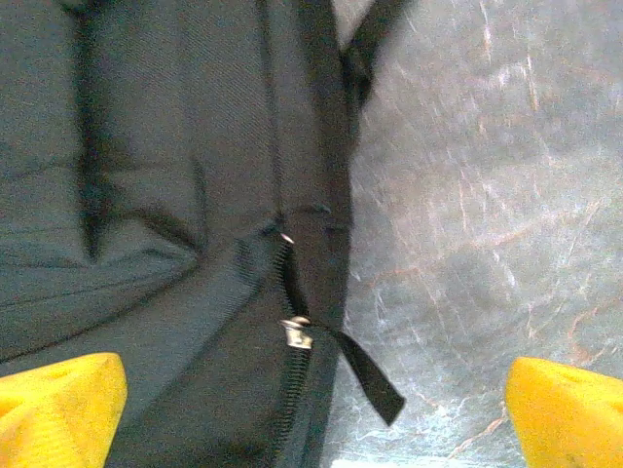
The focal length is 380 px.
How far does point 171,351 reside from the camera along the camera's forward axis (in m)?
0.171

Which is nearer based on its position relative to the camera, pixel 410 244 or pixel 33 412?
pixel 33 412

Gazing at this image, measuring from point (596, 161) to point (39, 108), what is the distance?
0.283 m

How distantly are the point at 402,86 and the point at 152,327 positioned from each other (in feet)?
0.674

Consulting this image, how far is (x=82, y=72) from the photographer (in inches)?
6.94

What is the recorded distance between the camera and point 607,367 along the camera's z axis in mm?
194

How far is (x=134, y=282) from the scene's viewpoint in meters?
0.170

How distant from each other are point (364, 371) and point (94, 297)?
0.131 meters

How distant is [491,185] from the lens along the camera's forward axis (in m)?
0.223

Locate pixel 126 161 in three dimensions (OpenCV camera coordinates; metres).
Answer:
(-0.085, -0.031, 0.170)

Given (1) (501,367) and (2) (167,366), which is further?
(1) (501,367)

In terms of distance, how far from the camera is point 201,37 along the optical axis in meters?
0.168

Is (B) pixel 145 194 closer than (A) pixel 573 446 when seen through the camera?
No

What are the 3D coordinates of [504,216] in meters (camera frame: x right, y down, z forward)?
(0.109, -0.008, 0.219)

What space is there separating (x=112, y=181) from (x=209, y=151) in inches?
1.79

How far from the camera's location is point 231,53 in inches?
6.46

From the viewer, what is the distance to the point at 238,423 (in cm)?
16.2

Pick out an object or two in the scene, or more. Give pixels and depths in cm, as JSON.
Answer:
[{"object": "metal zip slider", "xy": [297, 331], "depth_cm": 14.7}]
